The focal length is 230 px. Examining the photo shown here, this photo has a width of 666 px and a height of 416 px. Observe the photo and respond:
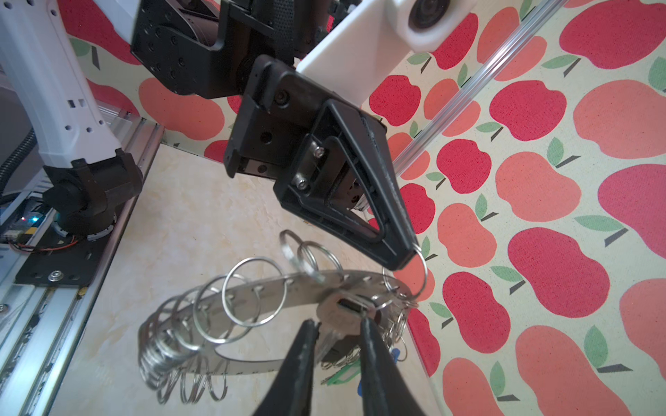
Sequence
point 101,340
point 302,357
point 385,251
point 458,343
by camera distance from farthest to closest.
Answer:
point 458,343 → point 101,340 → point 385,251 → point 302,357

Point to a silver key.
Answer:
(338, 308)

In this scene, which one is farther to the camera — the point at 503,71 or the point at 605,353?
the point at 503,71

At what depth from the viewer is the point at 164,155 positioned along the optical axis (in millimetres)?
561

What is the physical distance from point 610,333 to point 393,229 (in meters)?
0.643

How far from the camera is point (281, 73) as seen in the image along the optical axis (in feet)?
0.335

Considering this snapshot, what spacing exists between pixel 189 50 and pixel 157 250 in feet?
1.262

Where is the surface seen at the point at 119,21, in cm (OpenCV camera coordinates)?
(-16.2, -12.3, 17.3)

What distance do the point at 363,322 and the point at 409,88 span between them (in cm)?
75.1

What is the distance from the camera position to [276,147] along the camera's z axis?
0.130 meters

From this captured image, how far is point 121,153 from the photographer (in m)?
0.329

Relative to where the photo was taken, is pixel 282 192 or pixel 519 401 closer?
pixel 282 192

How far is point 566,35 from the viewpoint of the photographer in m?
0.605

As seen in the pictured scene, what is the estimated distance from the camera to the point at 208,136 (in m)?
0.669

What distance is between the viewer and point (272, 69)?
107mm

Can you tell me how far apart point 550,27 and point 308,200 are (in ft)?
2.955

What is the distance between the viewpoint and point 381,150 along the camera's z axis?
123mm

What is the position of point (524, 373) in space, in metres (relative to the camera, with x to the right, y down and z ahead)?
(0.416, 0.364, 0.515)
